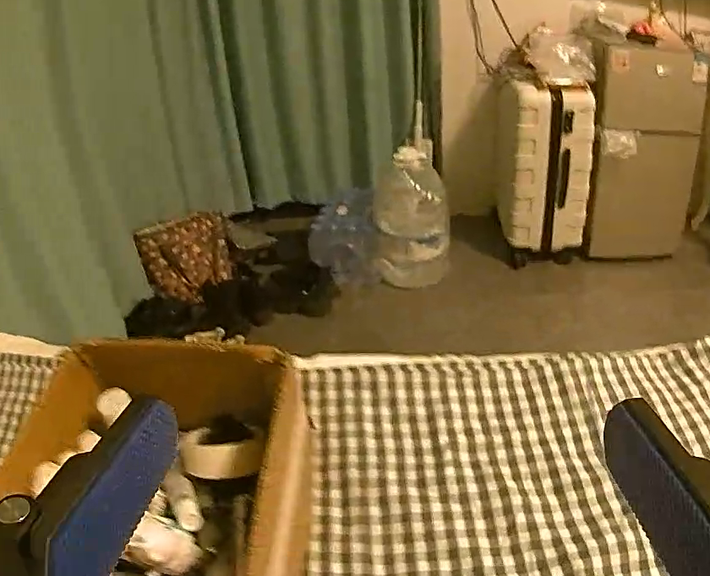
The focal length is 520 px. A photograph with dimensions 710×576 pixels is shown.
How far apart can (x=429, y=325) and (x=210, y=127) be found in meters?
1.144

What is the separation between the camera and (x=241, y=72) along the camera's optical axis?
1.889 meters

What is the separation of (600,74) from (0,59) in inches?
63.74

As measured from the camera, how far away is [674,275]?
1605 millimetres

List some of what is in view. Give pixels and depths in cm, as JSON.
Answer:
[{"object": "checked cloth", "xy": [494, 518], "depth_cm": 42.6}]

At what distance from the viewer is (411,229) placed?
5.176 ft

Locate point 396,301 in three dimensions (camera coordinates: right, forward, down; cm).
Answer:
(13.2, 165.4, 4.2)

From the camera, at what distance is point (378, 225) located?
1638mm

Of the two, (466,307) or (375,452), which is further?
(466,307)

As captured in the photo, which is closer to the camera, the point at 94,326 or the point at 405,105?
the point at 94,326

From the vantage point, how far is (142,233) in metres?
1.604

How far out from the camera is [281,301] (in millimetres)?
1642

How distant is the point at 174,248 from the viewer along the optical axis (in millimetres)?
1680

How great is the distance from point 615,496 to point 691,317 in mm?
1310

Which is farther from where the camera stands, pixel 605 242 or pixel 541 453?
pixel 605 242

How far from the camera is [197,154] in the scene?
1887 millimetres

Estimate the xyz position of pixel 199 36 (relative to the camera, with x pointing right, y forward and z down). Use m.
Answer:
(-0.605, 1.751, -0.938)

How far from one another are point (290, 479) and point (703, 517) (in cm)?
33.4
